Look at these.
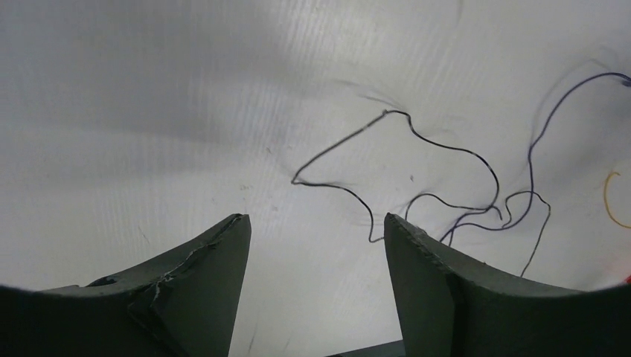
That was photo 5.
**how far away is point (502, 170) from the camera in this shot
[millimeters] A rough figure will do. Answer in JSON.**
{"estimate_mm": 281}

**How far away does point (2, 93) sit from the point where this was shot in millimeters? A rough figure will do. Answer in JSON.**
{"estimate_mm": 138}

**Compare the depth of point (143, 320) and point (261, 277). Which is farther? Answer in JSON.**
{"estimate": "point (261, 277)"}

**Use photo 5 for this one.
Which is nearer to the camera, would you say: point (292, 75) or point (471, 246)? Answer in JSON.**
{"estimate": "point (292, 75)"}

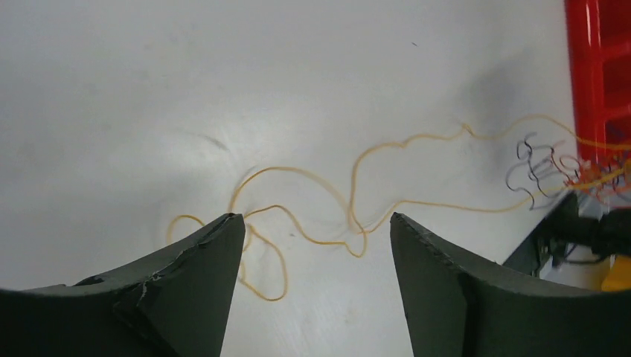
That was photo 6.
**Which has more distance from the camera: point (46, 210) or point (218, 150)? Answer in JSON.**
{"estimate": "point (218, 150)"}

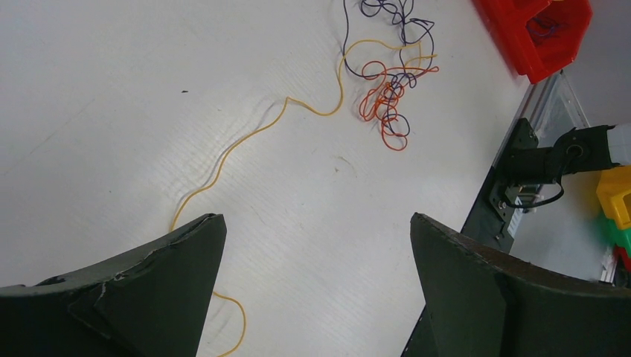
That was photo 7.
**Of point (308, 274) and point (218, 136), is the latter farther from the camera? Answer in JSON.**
{"estimate": false}

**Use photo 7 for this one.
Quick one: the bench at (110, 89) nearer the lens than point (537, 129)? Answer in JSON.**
{"estimate": true}

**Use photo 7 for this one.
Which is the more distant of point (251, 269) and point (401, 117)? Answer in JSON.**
{"estimate": "point (401, 117)"}

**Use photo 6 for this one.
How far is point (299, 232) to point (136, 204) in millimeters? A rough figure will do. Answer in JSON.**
{"estimate_mm": 155}

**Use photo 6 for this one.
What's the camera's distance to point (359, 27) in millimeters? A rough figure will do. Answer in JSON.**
{"estimate_mm": 357}

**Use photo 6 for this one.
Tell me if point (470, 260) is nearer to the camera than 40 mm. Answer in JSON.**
{"estimate": false}

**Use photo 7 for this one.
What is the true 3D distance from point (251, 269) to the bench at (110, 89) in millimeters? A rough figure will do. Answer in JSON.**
{"estimate_mm": 201}

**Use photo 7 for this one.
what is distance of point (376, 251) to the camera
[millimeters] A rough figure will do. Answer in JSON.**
{"estimate_mm": 405}

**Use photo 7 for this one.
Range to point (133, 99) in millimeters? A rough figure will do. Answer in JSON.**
{"estimate_mm": 270}

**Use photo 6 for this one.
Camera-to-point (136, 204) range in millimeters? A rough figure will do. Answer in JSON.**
{"estimate_mm": 255}

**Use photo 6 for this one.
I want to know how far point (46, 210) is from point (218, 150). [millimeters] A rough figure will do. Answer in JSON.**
{"estimate_mm": 131}

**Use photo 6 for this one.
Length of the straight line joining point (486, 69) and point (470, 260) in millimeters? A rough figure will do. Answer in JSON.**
{"estimate_mm": 498}

